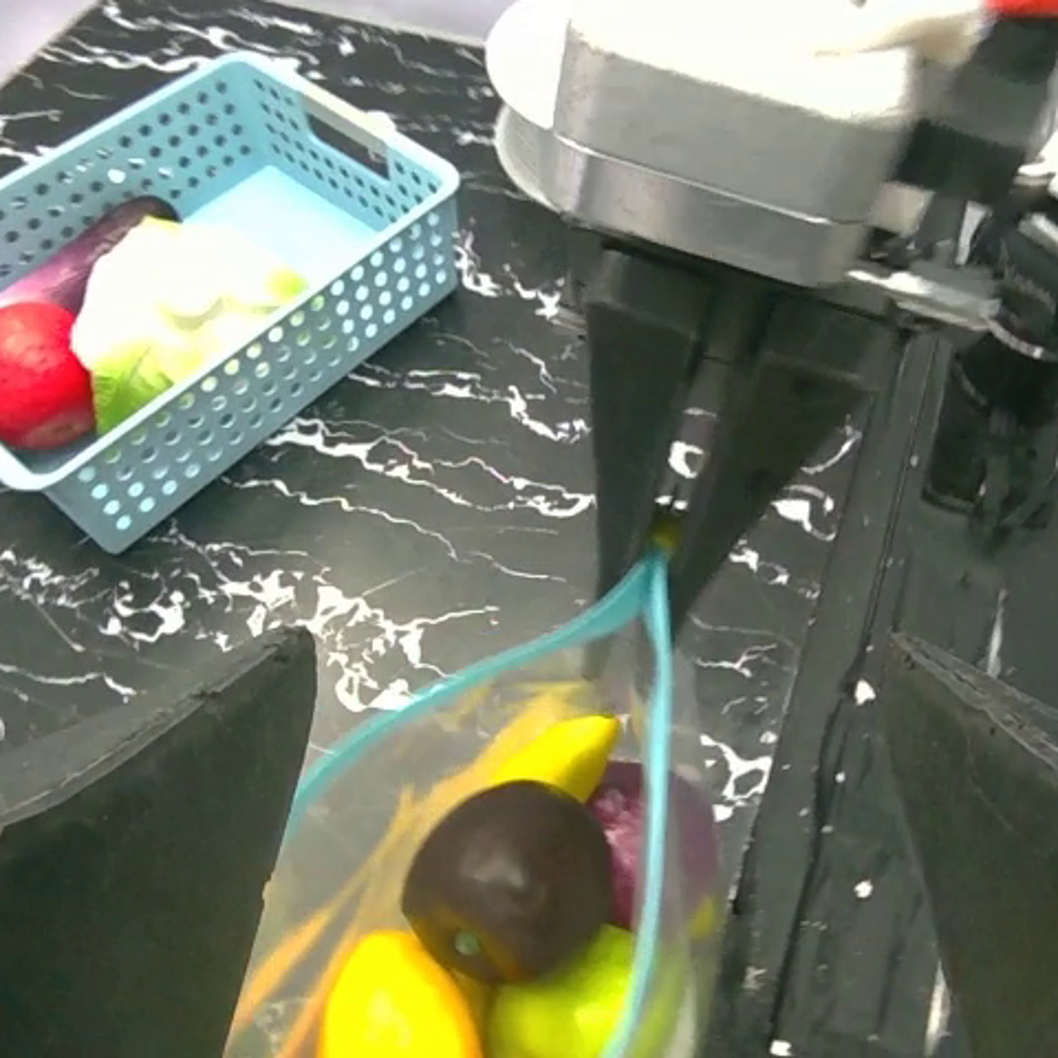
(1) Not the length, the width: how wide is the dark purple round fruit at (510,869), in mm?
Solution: The breadth of the dark purple round fruit at (510,869) is about 62 mm.
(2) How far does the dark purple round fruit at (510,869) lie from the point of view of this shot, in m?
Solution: The dark purple round fruit at (510,869) sits 0.278 m from the camera.
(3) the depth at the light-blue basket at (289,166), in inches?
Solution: Seen from the camera, the light-blue basket at (289,166) lies at a depth of 26.1 in.
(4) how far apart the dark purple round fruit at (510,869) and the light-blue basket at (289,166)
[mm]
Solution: The vector from the dark purple round fruit at (510,869) to the light-blue basket at (289,166) has a length of 559 mm.
